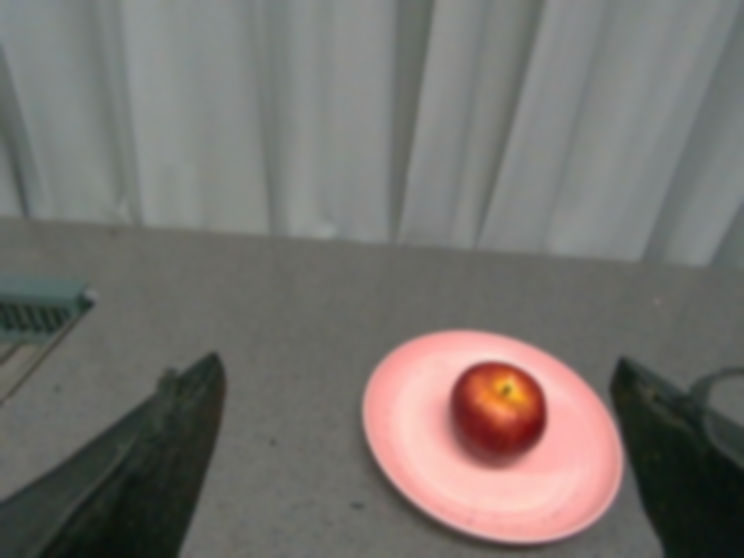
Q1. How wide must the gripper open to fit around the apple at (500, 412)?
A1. Around 3.1 inches.

